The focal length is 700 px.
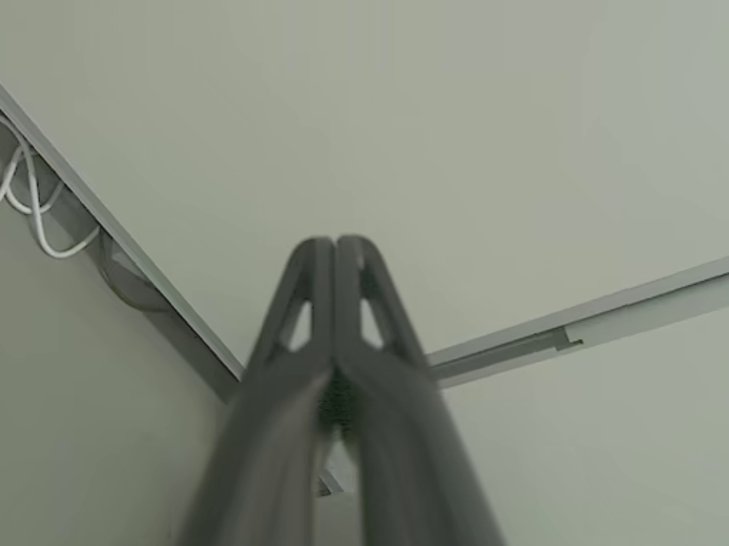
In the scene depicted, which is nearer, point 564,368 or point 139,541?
point 139,541

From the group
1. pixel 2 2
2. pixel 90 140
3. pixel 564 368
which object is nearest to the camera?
pixel 2 2

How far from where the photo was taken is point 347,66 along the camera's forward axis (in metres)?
0.680

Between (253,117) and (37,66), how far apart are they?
0.734 feet

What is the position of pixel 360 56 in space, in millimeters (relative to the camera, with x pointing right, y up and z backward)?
(-3, 215, -672)

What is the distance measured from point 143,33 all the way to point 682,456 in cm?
94.4

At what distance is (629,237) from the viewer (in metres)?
0.809

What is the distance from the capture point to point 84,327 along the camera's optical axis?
815 mm

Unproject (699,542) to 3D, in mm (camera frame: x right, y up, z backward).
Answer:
(562, -450, -1201)

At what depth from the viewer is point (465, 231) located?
2.652ft

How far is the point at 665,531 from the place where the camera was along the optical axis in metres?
1.178

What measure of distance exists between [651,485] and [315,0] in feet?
2.923

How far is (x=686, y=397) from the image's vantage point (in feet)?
3.196

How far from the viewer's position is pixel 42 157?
2.466 ft

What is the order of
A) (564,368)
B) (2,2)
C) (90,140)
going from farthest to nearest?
(564,368), (90,140), (2,2)

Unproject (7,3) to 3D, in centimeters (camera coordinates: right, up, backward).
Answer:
(-34.5, 26.1, -64.2)

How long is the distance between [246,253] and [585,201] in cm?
39.8

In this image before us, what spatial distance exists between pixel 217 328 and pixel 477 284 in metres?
0.340

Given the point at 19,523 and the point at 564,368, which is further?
the point at 564,368

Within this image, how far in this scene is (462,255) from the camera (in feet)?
2.725

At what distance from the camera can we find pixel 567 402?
39.00 inches

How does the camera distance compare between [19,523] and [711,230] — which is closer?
[19,523]

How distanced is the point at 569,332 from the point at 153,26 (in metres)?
0.625
